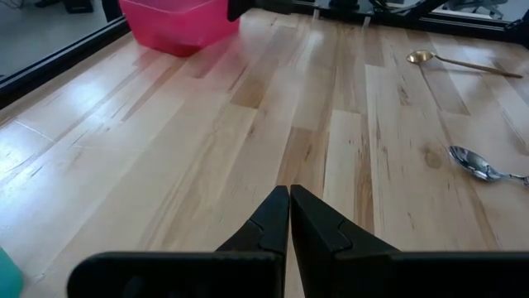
To aim the arm at the teal bin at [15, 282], jog it 16.9cm to the left and 8.0cm down.
To be level with the teal bin, the gripper must still advance 3.3cm.
